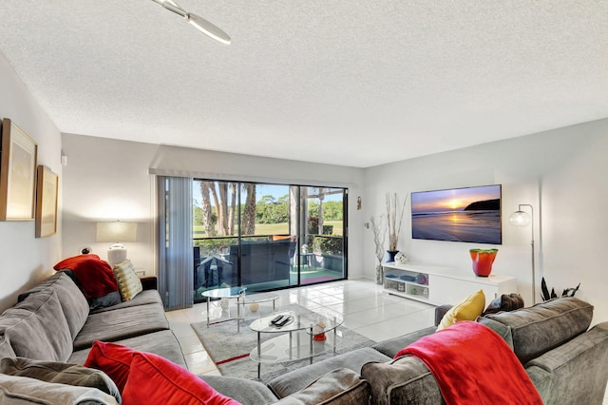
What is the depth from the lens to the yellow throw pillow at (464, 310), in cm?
187.5
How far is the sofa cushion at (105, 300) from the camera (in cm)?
296.7
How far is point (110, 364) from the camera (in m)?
1.136
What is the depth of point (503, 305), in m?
1.880
